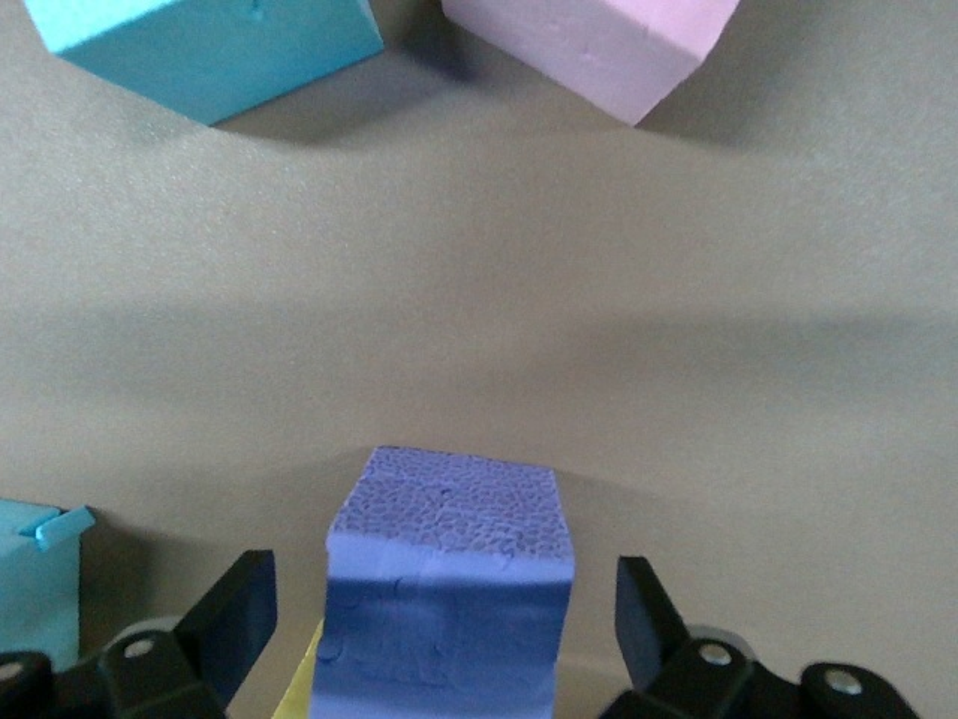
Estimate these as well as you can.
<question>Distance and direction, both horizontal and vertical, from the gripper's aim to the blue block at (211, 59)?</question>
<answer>Just 5.4 cm left and 13.6 cm up.</answer>
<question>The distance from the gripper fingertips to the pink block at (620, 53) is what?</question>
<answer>Roughly 14.2 cm.</answer>
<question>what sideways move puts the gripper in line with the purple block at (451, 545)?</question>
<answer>Just about 0.3 cm right.</answer>
